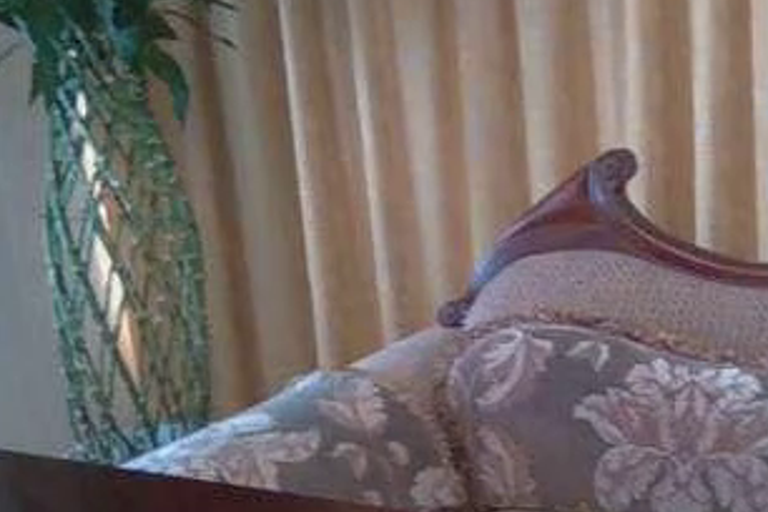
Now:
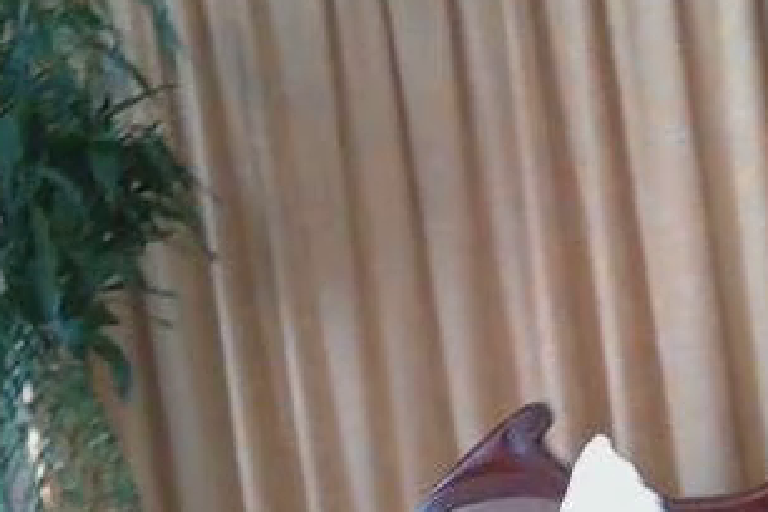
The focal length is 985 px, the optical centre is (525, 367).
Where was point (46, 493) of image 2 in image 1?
[103, 212]
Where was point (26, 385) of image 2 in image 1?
[80, 97]
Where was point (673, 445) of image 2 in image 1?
[760, 208]
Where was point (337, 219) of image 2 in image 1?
out of view
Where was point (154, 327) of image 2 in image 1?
[214, 45]
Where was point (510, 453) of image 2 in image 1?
[588, 202]
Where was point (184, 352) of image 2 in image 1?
[245, 80]
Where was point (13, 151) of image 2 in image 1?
out of view
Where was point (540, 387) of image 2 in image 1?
[623, 138]
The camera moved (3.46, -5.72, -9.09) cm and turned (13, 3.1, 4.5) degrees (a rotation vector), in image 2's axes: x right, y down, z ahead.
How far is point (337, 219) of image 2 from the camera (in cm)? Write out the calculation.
Match in image 1: out of view, so can't triangulate
Depth by eye: about 249.2 cm
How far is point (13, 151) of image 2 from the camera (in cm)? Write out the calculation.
Match in image 1: out of view, so can't triangulate
Depth by eye: about 174.9 cm
